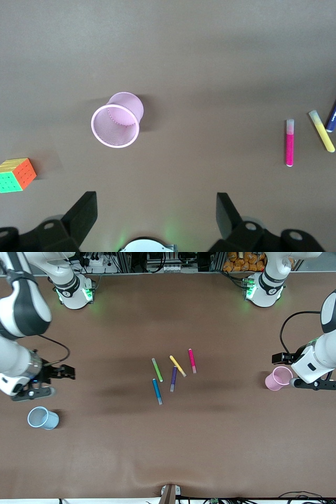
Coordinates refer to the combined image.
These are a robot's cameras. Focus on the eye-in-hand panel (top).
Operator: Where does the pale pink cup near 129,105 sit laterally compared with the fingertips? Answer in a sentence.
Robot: The lateral move that lines the hand up with the pale pink cup near 129,105 is 2.7 inches to the left.
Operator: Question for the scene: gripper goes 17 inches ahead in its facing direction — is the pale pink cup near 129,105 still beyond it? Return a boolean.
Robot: False
